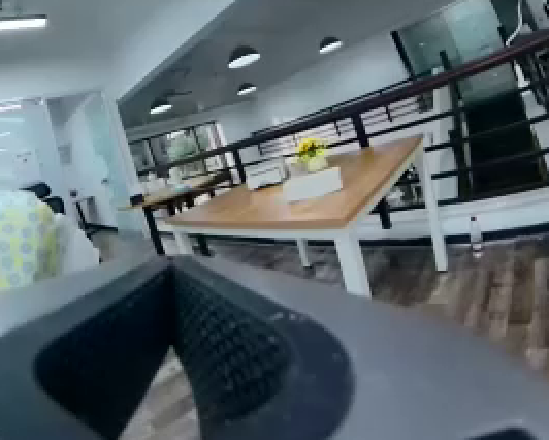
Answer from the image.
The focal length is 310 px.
For this image, is pixel (411, 300) less than 3 metres away from the camera? Write 1 for yes and 0 for no.
1
I'm checking: pixel (358, 17) further than 11 metres from the camera? Write 1 for yes and 0 for no.
0
Pixel (281, 46) vs pixel (170, 56): is the first one farther from the camera? Write 1 for yes and 0 for no.
1
Please tell me whether pixel (172, 147) or pixel (60, 58) is farther from the camera.
In this photo, of pixel (172, 147) and pixel (60, 58), the more distant one is pixel (172, 147).
Find the distance between pixel (29, 52) and the camera.
The distance from the camera to pixel (29, 52) comes out to 2.89 metres.
